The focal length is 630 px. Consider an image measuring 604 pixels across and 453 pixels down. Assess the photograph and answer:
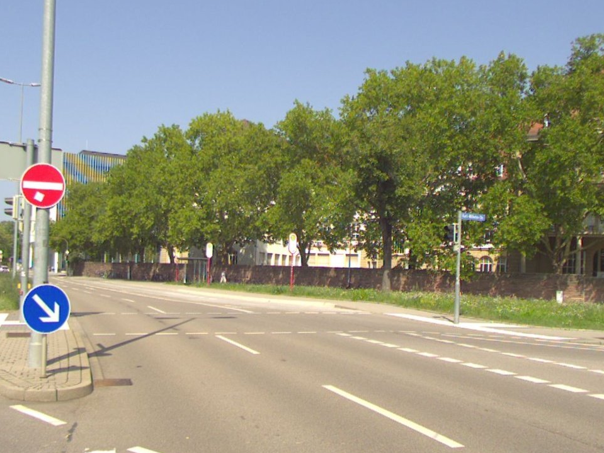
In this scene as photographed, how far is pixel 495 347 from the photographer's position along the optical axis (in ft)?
42.0

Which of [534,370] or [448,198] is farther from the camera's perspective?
[448,198]

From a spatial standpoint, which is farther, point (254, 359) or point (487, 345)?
point (487, 345)

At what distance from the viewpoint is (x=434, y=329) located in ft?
55.1

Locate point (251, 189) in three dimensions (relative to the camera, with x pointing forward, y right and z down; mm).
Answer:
(57417, -4704, -3283)

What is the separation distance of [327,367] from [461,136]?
41181mm

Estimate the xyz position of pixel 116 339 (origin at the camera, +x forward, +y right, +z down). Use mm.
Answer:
(11990, -3671, 2151)

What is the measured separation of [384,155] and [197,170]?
32.6 meters

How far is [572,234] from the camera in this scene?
160 ft

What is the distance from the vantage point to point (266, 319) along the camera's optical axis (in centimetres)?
1779

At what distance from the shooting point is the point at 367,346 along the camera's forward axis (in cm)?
1218

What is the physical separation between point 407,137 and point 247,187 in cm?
2314

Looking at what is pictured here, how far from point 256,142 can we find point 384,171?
2543 centimetres

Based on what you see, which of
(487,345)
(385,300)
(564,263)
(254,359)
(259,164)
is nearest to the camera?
(254,359)

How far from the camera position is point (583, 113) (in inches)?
1761

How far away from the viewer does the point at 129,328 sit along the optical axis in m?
14.2

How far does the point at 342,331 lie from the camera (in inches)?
585

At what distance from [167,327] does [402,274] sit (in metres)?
41.3

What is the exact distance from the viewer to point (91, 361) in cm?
924

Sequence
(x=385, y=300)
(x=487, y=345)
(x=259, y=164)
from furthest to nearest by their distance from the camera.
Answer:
1. (x=259, y=164)
2. (x=385, y=300)
3. (x=487, y=345)

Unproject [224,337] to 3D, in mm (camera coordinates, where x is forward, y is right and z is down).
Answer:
(12886, -1624, 2236)

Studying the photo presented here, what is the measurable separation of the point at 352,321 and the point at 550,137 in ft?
127
